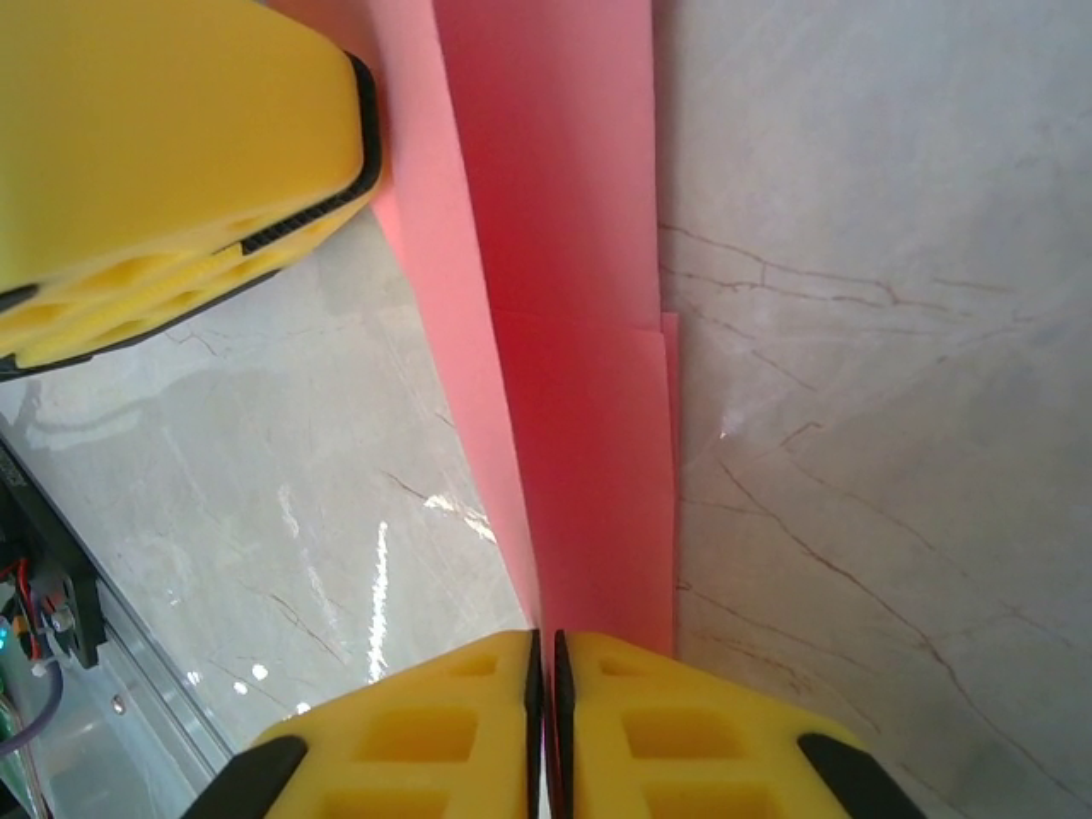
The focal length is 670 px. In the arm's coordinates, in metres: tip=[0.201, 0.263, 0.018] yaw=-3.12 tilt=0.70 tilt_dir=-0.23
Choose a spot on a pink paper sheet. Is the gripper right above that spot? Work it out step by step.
Pink paper sheet: at (517, 214)
Where the gripper would land: (596, 625)
Error right in the picture ≈ -0.007 m
Error up in the picture ≈ 0.060 m
Picture right, in the arm's axes = (cos(yaw), sin(yaw)) = (cos(-3.12), sin(-3.12)) = (-1.000, -0.022)
Picture up, in the arm's axes = (-sin(yaw), cos(yaw)) = (0.022, -1.000)
Move = error right * picture right + error up * picture up = -0.007 * (-1.000, -0.022) + 0.060 * (0.022, -1.000) = (0.008, -0.060) m
Goal = tip + move = (0.201, 0.263) + (0.008, -0.060) = (0.209, 0.203) m
Length of the move = sqrt(0.008^2 + (-0.060)^2) = 0.061 m
Lined up (within 0.02 m)? 0.061 >= 0.02, so no
